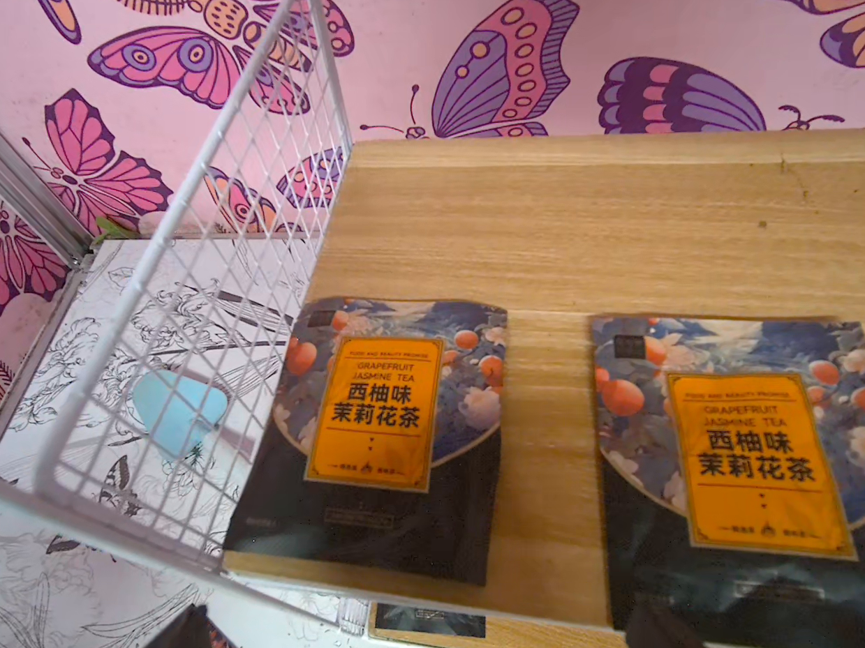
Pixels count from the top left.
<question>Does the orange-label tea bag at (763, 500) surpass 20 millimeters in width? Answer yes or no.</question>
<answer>Yes.</answer>
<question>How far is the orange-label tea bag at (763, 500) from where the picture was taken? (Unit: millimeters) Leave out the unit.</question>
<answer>128</answer>
